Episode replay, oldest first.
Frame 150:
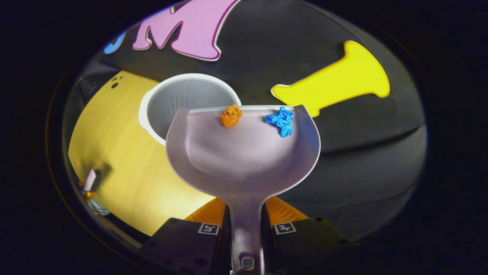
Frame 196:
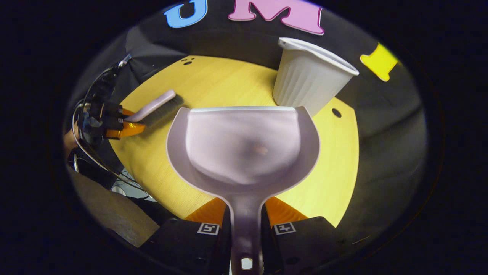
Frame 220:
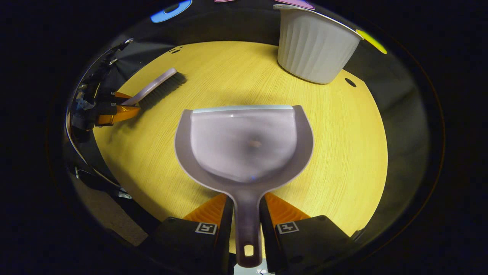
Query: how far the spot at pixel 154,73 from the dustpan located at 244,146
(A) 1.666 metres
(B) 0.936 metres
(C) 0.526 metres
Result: C
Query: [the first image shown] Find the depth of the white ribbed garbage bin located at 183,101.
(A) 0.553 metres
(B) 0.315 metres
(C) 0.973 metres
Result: B
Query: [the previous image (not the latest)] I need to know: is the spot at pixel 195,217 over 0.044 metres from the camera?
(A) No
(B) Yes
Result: B
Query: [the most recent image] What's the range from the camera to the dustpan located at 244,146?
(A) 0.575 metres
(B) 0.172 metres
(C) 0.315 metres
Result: B
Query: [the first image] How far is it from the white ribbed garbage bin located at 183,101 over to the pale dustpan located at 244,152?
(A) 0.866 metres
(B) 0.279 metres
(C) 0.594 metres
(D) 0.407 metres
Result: B
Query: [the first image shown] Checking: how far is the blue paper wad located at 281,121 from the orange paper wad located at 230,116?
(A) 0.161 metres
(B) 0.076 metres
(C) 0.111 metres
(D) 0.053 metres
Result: B
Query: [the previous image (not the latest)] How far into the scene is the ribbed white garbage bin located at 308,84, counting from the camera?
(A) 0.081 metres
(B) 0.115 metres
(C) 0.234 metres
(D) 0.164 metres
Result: C
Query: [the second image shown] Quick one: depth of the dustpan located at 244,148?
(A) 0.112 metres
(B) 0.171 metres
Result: B
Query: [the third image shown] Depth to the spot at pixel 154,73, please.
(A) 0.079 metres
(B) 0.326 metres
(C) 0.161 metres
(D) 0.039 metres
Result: B
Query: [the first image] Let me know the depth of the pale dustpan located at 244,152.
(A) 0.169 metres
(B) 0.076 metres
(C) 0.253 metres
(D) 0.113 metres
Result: A
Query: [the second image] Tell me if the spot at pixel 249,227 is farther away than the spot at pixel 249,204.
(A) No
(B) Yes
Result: A
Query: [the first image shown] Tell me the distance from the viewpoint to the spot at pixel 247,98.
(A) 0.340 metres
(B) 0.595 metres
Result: A
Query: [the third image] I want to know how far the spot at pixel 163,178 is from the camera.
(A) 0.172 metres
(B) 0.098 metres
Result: A
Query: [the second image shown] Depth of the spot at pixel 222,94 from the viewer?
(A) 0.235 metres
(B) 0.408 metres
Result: B
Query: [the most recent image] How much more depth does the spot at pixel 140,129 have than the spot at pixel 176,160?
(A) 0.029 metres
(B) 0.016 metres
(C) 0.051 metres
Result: A
